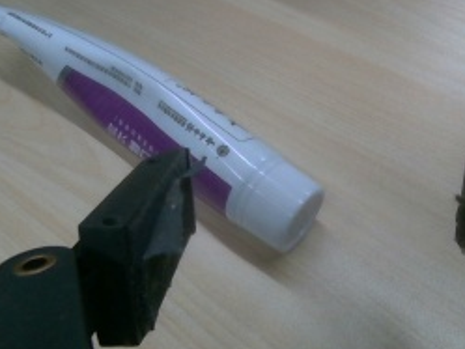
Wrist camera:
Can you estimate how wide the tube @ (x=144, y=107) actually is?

1.4 inches.

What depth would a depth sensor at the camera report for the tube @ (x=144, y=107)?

6.3 inches.

